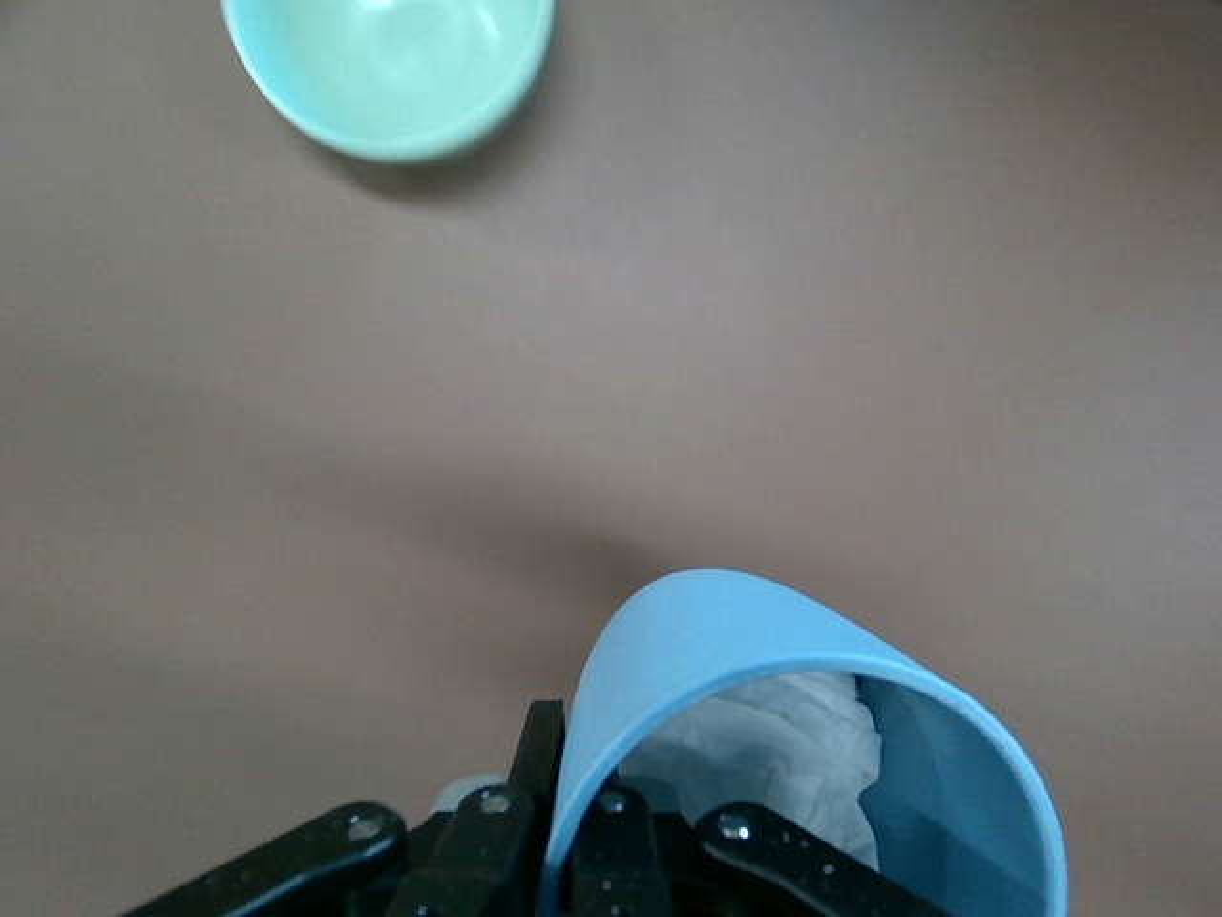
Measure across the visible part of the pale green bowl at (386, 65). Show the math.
Physical size ≈ 11.8 cm
Opposite edges: (254, 83), (535, 83)
Size in the image = 535 - 254 = 281 px
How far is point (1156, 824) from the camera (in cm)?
41.9
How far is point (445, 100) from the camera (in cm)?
34.4
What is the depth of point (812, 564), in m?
0.395
